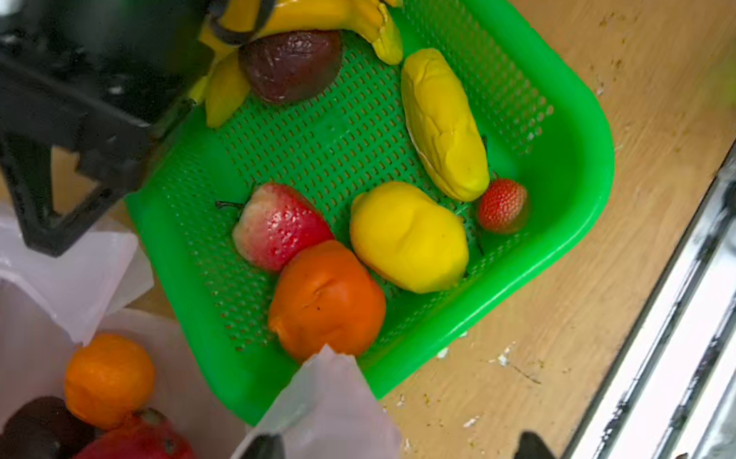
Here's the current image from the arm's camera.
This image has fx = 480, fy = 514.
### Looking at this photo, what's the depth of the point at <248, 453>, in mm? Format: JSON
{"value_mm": 88}

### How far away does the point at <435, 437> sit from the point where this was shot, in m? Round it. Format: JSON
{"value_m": 0.34}

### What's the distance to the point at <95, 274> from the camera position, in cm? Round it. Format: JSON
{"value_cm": 23}

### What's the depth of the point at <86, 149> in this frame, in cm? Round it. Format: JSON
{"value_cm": 16}

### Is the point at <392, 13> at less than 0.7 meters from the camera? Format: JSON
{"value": true}

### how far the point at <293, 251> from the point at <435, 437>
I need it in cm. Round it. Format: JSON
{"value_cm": 15}

